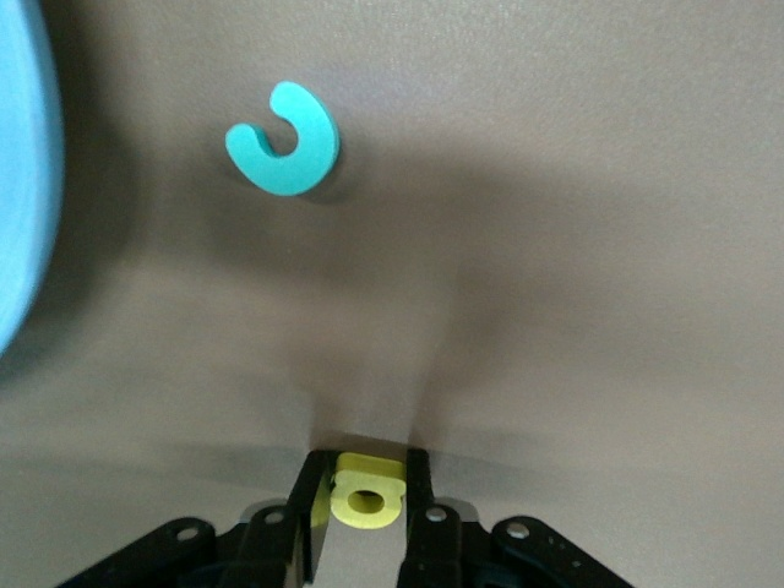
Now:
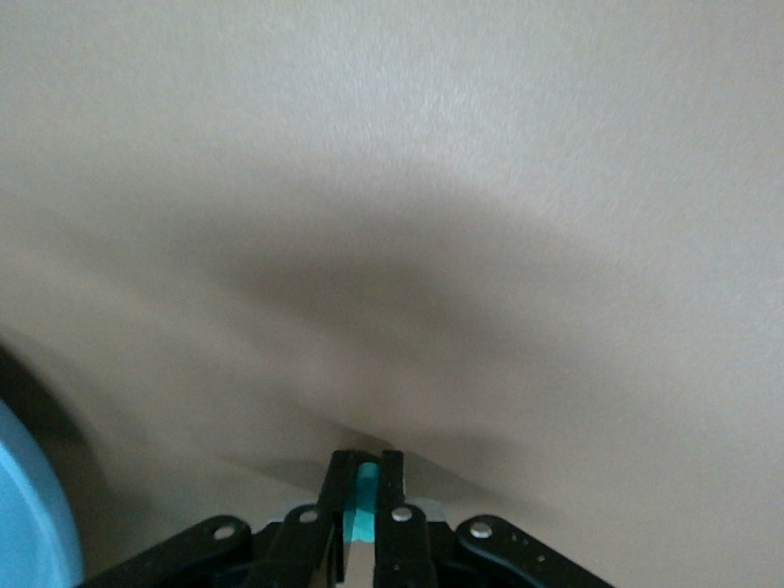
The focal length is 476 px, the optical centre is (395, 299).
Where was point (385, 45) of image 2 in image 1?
out of view
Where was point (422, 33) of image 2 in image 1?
out of view
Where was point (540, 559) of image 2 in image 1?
on the gripper
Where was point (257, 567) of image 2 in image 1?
on the gripper
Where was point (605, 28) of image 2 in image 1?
out of view
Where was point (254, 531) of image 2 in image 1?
on the gripper
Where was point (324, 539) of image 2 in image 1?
on the gripper
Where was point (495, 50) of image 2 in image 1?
out of view
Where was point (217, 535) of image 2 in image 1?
on the gripper
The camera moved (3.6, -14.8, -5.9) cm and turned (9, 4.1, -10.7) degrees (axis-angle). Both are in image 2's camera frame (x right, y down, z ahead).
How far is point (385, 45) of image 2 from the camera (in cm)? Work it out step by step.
Same point in image 1: out of view, so can't triangulate
Depth ≈ 12.7 cm
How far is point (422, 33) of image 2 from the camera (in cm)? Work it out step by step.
Same point in image 1: out of view, so can't triangulate
Depth ≈ 12.6 cm
